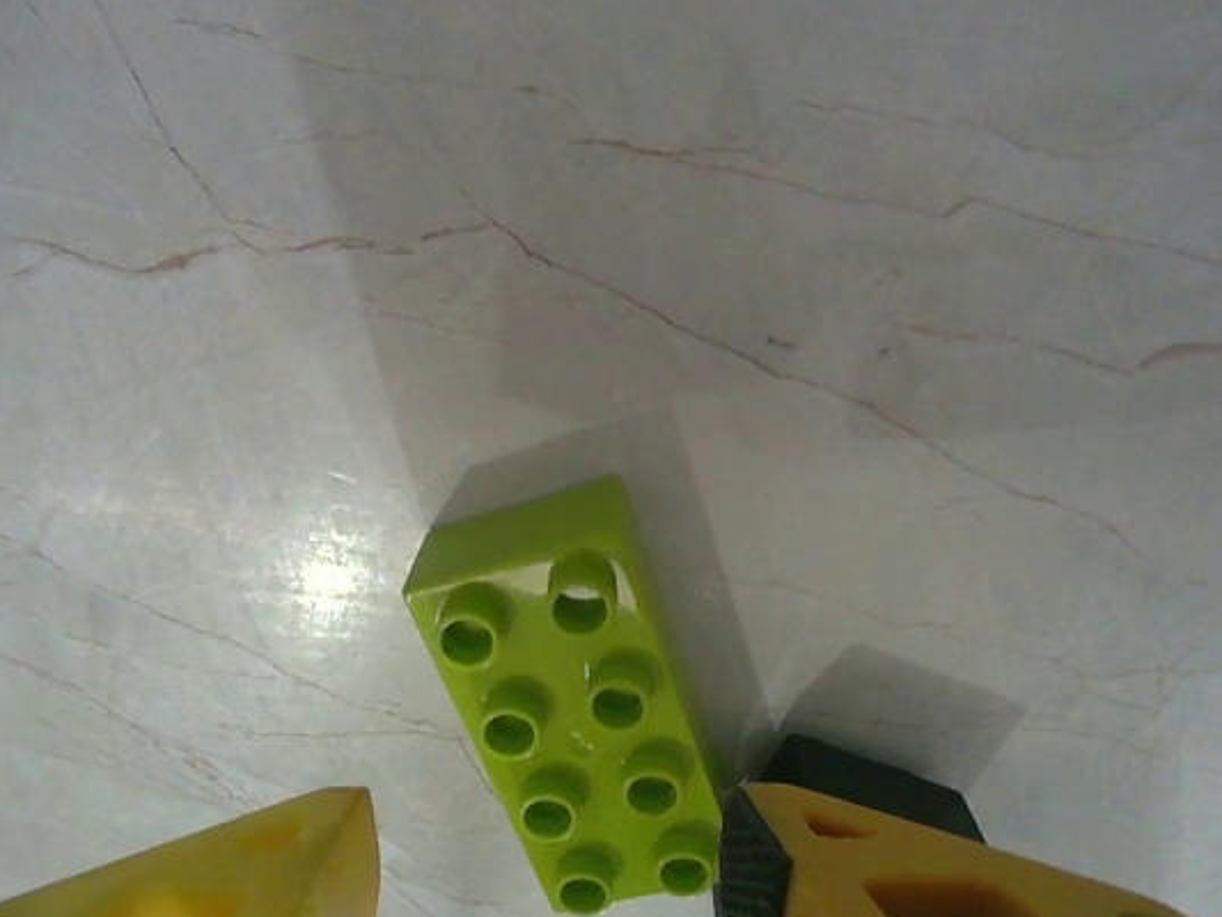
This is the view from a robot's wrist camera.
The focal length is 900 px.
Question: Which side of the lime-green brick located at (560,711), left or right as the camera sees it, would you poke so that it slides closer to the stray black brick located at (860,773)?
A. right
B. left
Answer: B

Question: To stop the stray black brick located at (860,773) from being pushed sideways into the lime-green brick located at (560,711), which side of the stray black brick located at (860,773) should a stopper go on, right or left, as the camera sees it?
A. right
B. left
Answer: B

